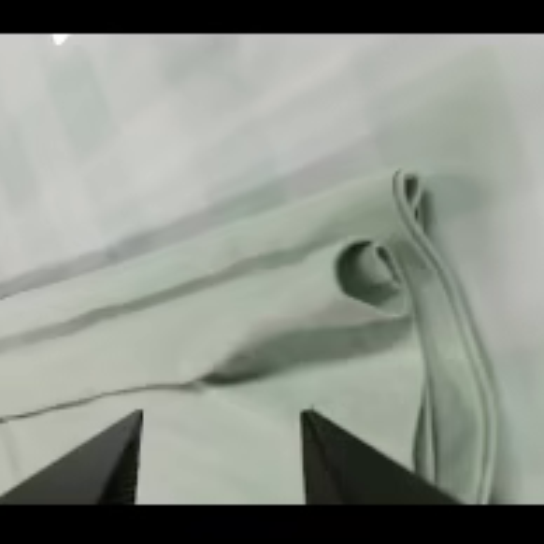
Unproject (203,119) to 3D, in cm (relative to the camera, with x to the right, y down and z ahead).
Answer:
(-2.6, -5.9, 24.8)

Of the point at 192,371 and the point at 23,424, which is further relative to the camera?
the point at 23,424

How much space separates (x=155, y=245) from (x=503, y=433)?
16.3cm

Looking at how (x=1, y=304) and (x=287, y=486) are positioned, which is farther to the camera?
(x=1, y=304)

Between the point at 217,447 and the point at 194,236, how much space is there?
0.329 ft

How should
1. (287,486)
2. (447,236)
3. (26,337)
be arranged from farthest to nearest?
(26,337)
(287,486)
(447,236)

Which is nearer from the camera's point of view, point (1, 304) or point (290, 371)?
point (290, 371)

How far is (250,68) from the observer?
22.7 cm

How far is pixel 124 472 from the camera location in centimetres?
16.2

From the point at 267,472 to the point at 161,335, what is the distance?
8.0 centimetres

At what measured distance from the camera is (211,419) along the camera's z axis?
292 mm

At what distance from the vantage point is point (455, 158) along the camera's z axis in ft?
0.624

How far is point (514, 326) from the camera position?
193 millimetres

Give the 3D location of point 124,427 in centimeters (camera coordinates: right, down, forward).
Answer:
(-4.0, 4.3, 17.3)

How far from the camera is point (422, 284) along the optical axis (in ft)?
0.680

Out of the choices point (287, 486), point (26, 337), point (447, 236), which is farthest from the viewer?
point (26, 337)

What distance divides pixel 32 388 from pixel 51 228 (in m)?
0.112

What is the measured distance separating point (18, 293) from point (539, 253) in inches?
12.09

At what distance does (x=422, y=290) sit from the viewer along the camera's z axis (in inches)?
8.18

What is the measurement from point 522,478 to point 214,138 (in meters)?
0.158

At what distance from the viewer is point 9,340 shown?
1.281ft

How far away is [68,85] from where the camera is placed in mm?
297

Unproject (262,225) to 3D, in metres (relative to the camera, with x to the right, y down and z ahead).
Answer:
(-0.004, -0.017, 0.238)
